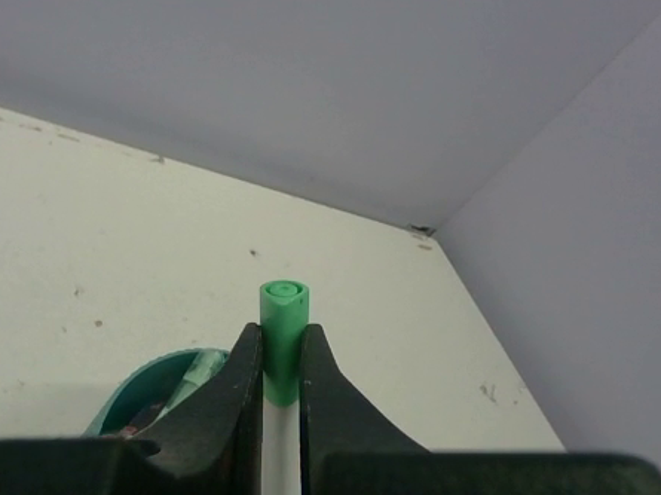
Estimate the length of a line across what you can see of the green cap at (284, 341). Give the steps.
Real size ≈ 3.1 cm
Endpoints: (284, 280), (284, 405)
Size in the image = 405 − 280 = 125 px
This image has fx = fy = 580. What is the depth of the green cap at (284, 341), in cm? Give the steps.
Distance from the camera = focal length × real size / size in the image = 580 × 3.1 / 125 = 14.4 cm
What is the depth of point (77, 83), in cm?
51.2
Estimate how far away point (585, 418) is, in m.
0.696
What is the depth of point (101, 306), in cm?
39.3
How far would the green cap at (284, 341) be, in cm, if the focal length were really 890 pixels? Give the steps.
Distance from the camera = focal length × real size / size in the image = 890 × 3.1 / 125 = 22.1 cm
